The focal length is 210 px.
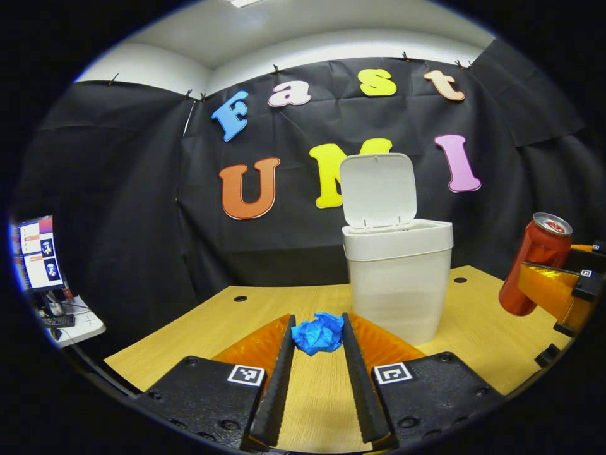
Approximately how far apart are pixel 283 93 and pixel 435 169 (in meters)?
0.847

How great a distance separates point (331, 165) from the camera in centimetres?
78.9

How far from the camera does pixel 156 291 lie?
2.312 feet

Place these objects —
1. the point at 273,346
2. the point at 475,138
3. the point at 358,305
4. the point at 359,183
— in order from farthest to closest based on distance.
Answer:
1. the point at 475,138
2. the point at 359,183
3. the point at 358,305
4. the point at 273,346

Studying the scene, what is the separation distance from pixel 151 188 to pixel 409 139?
1205mm

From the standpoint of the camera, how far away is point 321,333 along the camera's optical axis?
0.113 meters

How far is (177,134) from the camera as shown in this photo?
85.0cm

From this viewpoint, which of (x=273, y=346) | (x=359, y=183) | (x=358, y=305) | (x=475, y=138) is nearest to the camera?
(x=273, y=346)

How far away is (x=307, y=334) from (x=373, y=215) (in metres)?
0.398

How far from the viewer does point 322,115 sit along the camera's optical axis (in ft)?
2.603

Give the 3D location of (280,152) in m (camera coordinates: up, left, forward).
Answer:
(0.373, 0.103, 0.830)

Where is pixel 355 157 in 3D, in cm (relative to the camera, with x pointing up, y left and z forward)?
(19.2, -12.2, 44.8)

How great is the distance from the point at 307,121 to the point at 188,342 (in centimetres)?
104.1

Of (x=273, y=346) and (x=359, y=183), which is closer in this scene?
(x=273, y=346)

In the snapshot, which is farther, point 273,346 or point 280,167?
point 280,167

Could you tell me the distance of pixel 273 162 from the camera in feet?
2.738

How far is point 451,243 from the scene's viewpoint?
0.261 meters

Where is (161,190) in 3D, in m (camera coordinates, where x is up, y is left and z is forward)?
(0.209, 0.695, 0.794)

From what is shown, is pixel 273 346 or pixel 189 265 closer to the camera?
pixel 273 346

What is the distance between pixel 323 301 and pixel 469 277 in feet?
1.881

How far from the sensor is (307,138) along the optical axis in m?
0.806

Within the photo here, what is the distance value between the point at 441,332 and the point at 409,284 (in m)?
0.216

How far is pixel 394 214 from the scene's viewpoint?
17.44 inches
